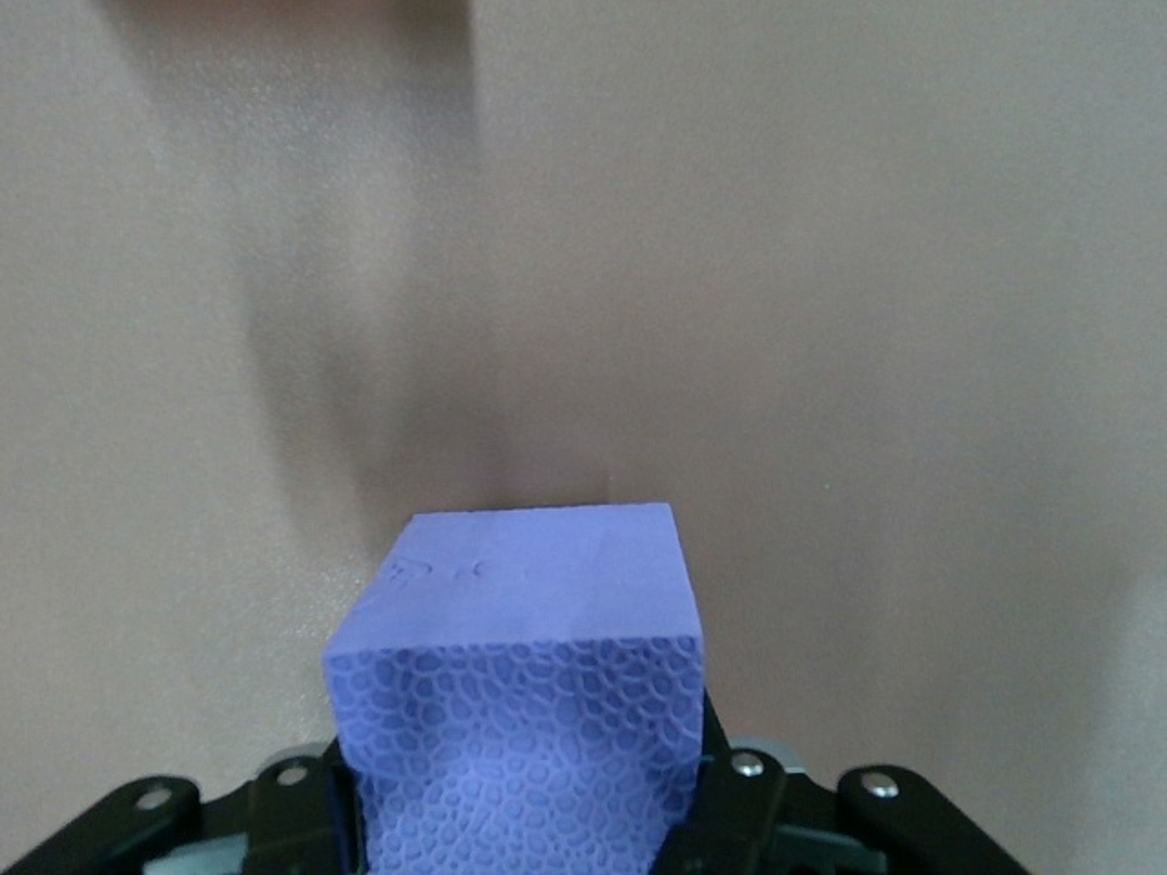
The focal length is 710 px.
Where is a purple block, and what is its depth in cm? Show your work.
Position in the image: (516, 664)
Edge pixels: (329, 689), (702, 689)
Apparent span = 702 - 329 = 373 px
Physical span ≈ 5.9 cm
Depth = focal length · physical span / apparent span = 710 · 5.9 / 373 = 11.2 cm
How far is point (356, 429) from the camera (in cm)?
15.8
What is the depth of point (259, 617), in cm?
16.6
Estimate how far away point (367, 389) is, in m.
0.156
